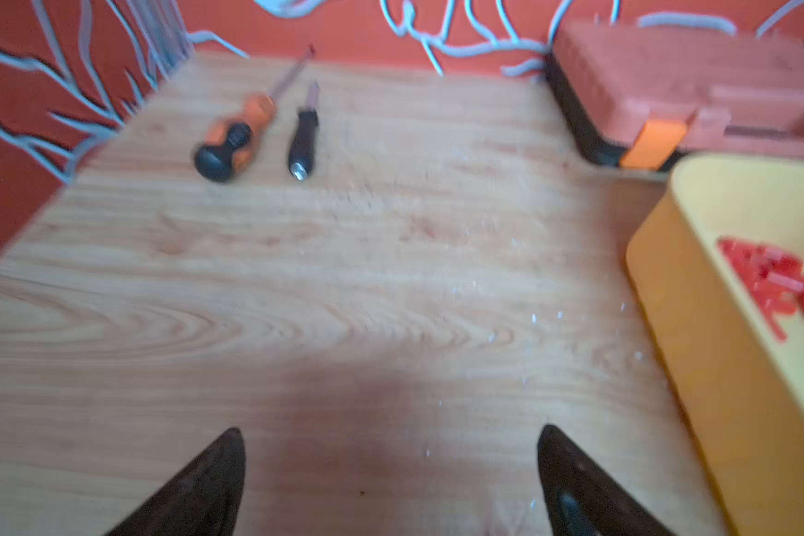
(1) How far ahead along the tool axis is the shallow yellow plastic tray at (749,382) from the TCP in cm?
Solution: Along where the gripper points, the separation between its tips and the shallow yellow plastic tray is 3.5 cm.
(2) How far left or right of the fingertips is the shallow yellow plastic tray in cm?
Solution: The sideways correction needed to align the end effector with the shallow yellow plastic tray is 15.5 cm right.
